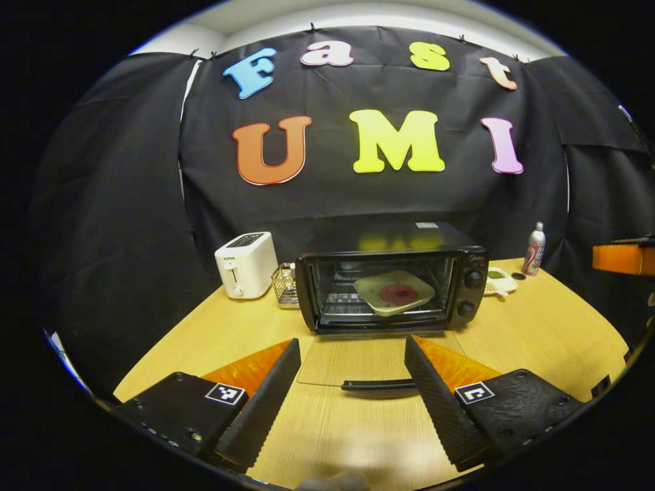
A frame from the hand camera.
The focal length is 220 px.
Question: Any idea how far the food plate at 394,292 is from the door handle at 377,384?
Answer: 8.5 in.

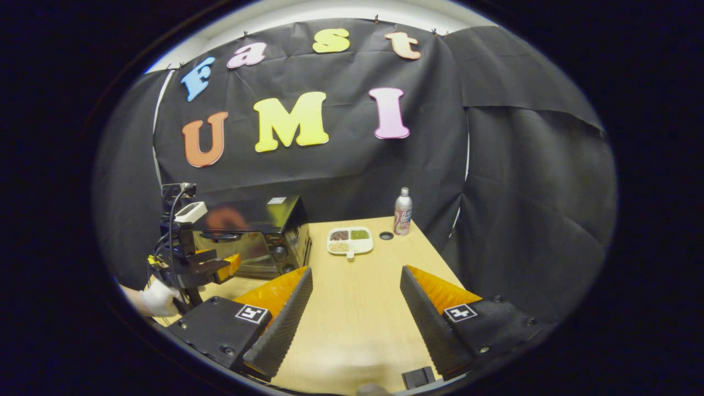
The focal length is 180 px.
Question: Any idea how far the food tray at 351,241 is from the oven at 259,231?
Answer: 12.9 in.

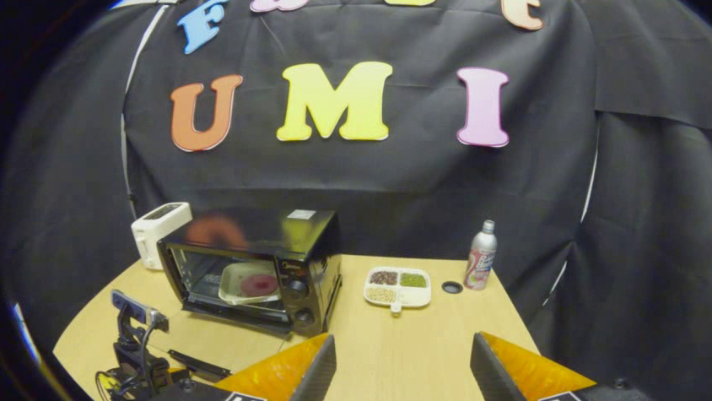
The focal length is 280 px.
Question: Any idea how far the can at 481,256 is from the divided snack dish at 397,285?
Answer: 8.4 in.

